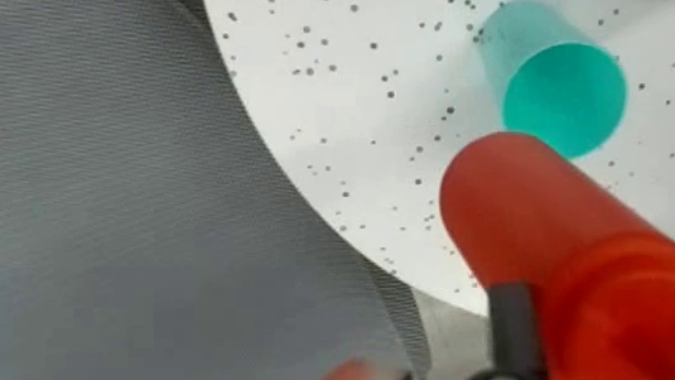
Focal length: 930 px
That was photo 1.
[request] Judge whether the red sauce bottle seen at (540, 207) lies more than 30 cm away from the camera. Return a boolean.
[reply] False
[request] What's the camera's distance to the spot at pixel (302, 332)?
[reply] From the lens, the spot at pixel (302, 332) is about 56.7 cm away.
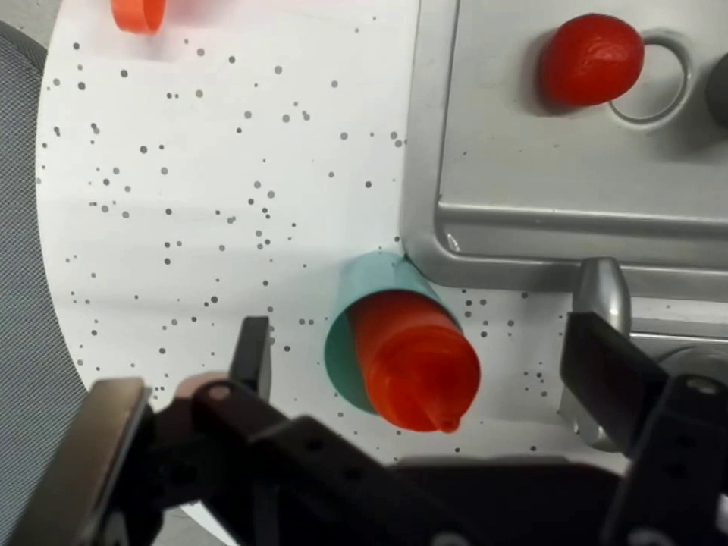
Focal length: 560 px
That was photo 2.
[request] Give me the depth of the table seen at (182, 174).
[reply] The distance between the lens and the table seen at (182, 174) is 23.9 cm.
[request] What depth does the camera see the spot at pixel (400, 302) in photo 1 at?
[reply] Looking through the camera, the spot at pixel (400, 302) in photo 1 is about 56.8 cm away.
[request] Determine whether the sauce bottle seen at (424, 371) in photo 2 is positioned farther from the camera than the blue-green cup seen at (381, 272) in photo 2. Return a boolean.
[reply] False
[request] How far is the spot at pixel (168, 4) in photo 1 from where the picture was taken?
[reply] The spot at pixel (168, 4) in photo 1 appears at a camera distance of 47.3 cm.
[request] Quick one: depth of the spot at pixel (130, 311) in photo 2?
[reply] Seen from the camera, the spot at pixel (130, 311) in photo 2 lies at a depth of 25.5 cm.
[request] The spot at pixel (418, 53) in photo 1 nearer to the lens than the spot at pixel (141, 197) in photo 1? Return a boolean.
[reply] True
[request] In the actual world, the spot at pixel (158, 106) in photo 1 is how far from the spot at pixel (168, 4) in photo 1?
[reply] Straight-line distance, the spot at pixel (158, 106) in photo 1 to the spot at pixel (168, 4) in photo 1: 5.4 cm.
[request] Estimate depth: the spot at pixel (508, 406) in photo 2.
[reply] From where the picture was taken, the spot at pixel (508, 406) in photo 2 is about 26.8 cm away.
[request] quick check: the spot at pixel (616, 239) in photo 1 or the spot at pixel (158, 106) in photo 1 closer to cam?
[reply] Of the spot at pixel (616, 239) in photo 1 and the spot at pixel (158, 106) in photo 1, the camera is closer to the spot at pixel (616, 239) in photo 1.
